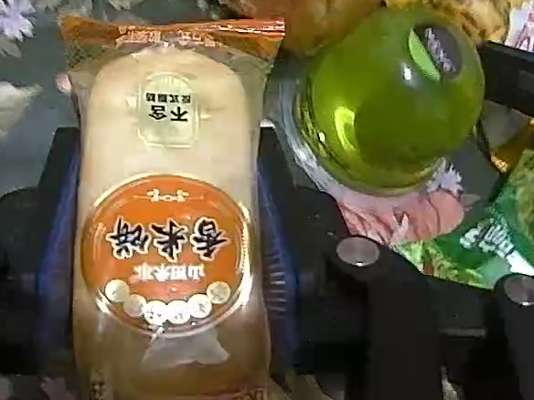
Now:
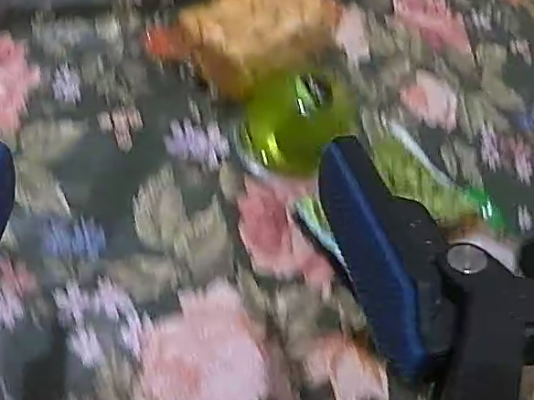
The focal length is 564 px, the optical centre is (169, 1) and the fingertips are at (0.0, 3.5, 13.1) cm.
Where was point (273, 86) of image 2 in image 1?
[358, 30]
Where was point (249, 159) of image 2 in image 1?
[306, 156]
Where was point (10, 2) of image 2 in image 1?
out of view
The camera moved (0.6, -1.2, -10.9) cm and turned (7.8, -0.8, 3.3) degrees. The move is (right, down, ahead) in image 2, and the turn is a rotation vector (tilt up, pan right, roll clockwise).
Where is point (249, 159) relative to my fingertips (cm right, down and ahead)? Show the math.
Match in image 1: (306, 156)
Lens distortion: small
Corrected for the turn = (306, 156) rotated by (-7.8, 0.8, -3.3) degrees = (333, 234)
Disparity in x = 333 - 249 = 84 px
Pixels from centre = 333 - 169 = 164 px
Depth = (focal length × move right - pixels from centre × move ahead) / disparity = (564 × 0.6 - 164 × (-10.9)) / 84 = (338.4 - (-1787.6)) / 84 = 2126 / 84 = 25.3 cm
Right of the camera ≈ 3.7 cm
Down from the camera ≈ 7.4 cm
From the fingertips = (right, down, depth) - fingertips = (3.7, 7.4, 25.3) - (0.0, 3.5, 13.1) = (3.7, 3.9, 12.2) cm
Between the fingers? no
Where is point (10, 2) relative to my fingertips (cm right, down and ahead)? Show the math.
Match in image 1: out of view, so can't triangulate
Depth ≈ 28.3 cm
Right of the camera ≈ -8.2 cm
Down from the camera ≈ 0.0 cm
From the fingertips = (right, down, depth) - fingertips = (-8.2, 0.0, 28.3) - (0.0, 3.5, 13.1) = (-8.2, -3.5, 15.2) cm
Between the fingers? no
